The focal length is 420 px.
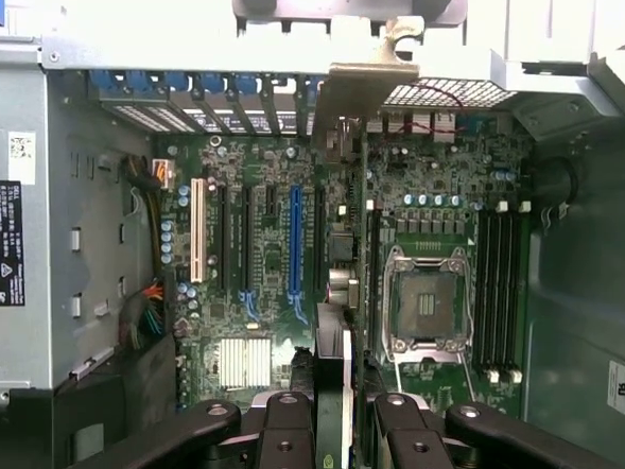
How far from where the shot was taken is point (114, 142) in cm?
28.4

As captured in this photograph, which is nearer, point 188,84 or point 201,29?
point 188,84

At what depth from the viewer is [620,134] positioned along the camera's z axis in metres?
0.25

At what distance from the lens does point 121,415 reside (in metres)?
0.25

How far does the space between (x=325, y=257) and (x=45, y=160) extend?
0.22 meters

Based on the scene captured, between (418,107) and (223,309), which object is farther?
(223,309)

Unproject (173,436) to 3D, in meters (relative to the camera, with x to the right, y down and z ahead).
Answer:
(-0.029, 0.043, 0.088)

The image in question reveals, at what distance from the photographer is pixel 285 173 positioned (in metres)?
0.36

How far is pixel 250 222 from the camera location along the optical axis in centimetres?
35.8

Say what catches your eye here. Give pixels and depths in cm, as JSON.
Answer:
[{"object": "CPU socket", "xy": [427, 301], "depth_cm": 36.5}, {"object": "motherboard", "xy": [263, 254], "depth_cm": 36.0}, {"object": "gpu", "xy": [335, 361], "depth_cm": 12.8}]

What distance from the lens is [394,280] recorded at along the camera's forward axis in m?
0.36

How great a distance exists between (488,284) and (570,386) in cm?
9.8

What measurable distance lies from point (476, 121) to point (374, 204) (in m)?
0.11

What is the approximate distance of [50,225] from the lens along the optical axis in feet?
0.70

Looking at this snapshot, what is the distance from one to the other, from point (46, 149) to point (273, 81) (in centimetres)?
12.6

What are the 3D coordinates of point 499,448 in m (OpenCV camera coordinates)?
(0.041, 0.047, 0.090)

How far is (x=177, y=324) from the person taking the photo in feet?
1.17
